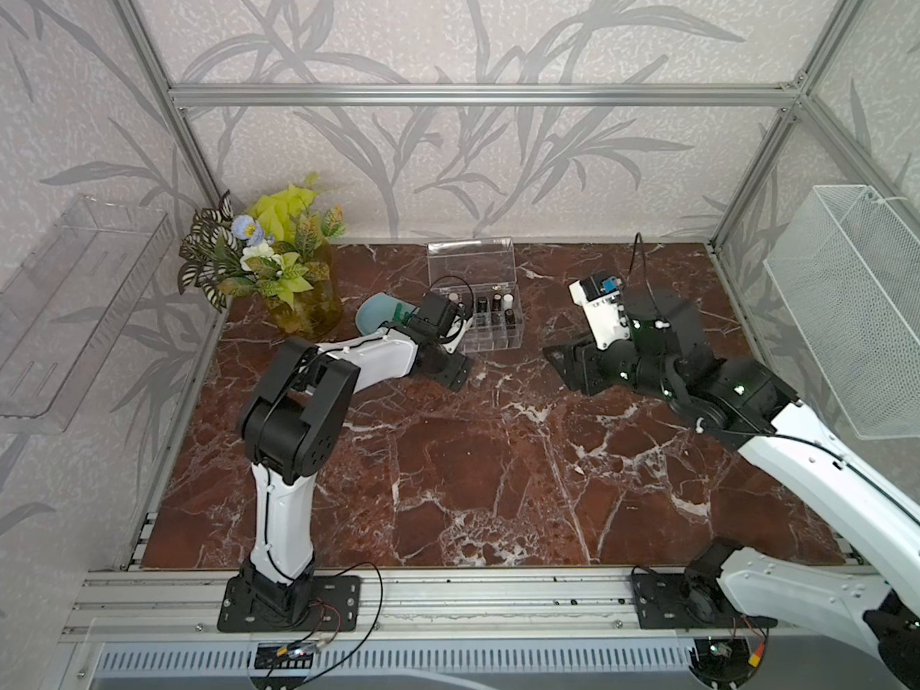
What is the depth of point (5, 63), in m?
0.643
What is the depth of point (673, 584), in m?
0.762
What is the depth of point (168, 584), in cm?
77.9
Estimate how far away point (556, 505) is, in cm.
84.5
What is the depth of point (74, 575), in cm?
75.5
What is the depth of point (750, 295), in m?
1.169
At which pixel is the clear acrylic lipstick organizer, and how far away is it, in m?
(484, 268), 1.183 m
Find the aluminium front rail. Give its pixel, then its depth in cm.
(107, 602), 76.7 cm
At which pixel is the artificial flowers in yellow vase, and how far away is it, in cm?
(276, 250), 89.8 cm
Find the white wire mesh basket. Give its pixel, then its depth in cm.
(905, 358), 62.1 cm
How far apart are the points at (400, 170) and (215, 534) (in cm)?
76.8
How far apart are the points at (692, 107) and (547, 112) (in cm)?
28.9
